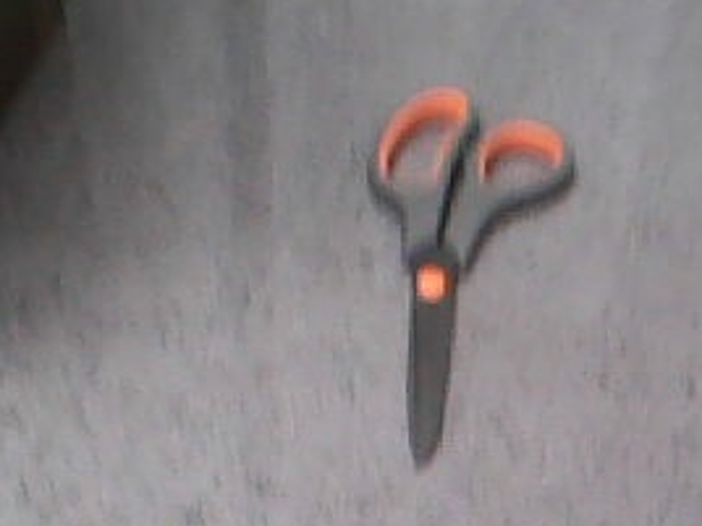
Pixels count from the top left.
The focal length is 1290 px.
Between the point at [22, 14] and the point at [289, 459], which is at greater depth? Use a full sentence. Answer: As for the point at [22, 14] and the point at [289, 459], the farther away is the point at [22, 14].
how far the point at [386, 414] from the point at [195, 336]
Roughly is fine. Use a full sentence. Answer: Measured point to point, the point at [386, 414] and the point at [195, 336] are 0.07m apart.
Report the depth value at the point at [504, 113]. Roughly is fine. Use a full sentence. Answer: The distance from the camera to the point at [504, 113] comes out to 0.54m.
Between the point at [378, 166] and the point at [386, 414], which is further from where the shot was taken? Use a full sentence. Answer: Of the point at [386, 414] and the point at [378, 166], the more distant from the viewpoint is the point at [378, 166].
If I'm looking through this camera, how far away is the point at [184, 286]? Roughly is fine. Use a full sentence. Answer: The distance from the camera to the point at [184, 286] is 0.45m.
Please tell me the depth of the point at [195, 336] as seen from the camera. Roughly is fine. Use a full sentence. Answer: The point at [195, 336] has a depth from the camera of 0.43m.
